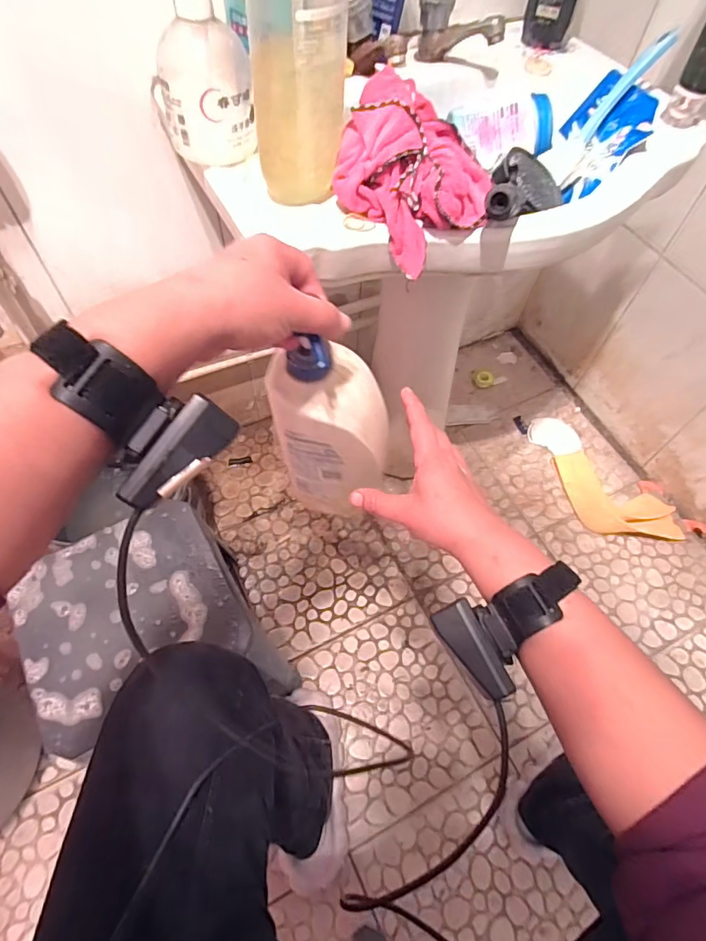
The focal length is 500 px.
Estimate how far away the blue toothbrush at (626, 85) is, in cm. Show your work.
Edge pixels: (674, 29), (580, 139)
Actual span across the line of sight ~ 16.8 cm
Span in pixels = sqrt((674 - 580)**2 + (139 - 29)**2) = 145 px
Distance = focal length * actual span / span in pixels = 500 * 16.8 / 145 = 57.9 cm
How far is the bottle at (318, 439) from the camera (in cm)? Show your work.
Edge pixels: (300, 346), (348, 516)
Actual span across the line of sight ~ 16.4 cm
Span in pixels = sqrt((348 - 300)**2 + (516 - 346)**2) = 177 px
Distance = focal length * actual span / span in pixels = 500 * 16.4 / 177 = 46.3 cm
